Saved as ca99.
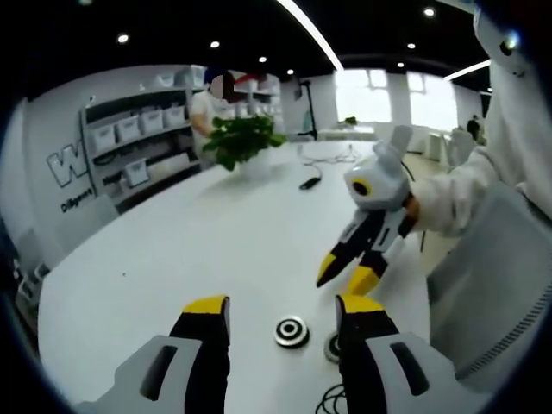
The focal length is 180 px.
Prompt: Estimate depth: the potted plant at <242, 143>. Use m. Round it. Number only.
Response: 0.69

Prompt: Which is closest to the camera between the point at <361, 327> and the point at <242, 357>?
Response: point at <361, 327>

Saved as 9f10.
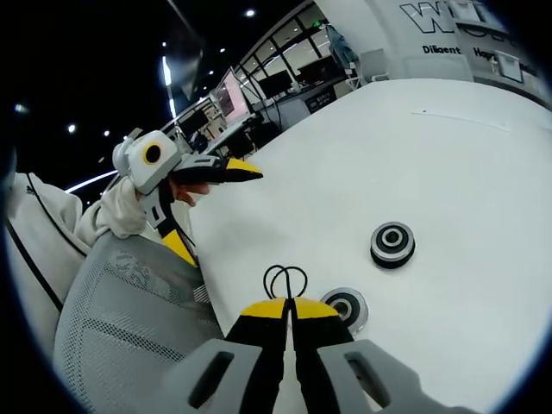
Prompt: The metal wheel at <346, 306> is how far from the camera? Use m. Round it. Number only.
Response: 0.12

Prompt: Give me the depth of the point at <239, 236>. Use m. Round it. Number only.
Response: 0.30

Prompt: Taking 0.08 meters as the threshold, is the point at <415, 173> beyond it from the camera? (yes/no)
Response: Yes.

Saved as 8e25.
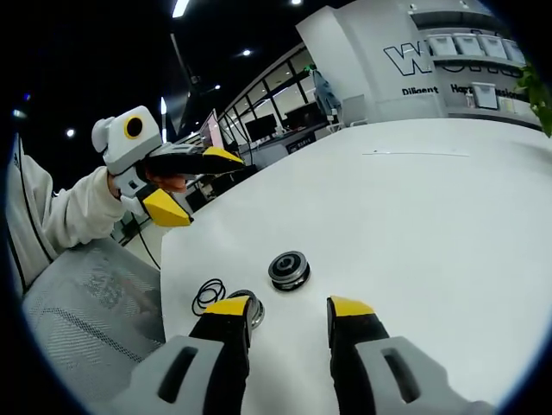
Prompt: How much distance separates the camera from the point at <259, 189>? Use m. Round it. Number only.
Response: 0.53

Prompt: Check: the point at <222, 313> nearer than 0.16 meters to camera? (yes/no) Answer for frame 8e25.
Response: Yes.

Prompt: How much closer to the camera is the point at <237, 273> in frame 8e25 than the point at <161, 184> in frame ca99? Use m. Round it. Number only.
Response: 2.03

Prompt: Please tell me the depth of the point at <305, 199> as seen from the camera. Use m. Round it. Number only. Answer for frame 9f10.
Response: 0.28

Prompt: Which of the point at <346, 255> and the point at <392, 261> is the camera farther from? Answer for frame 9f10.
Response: point at <346, 255>

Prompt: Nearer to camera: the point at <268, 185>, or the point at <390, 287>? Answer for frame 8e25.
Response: point at <390, 287>

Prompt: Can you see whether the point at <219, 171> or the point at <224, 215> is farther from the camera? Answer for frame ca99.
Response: point at <219, 171>

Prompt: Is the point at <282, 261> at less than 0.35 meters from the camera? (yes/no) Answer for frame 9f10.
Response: Yes.

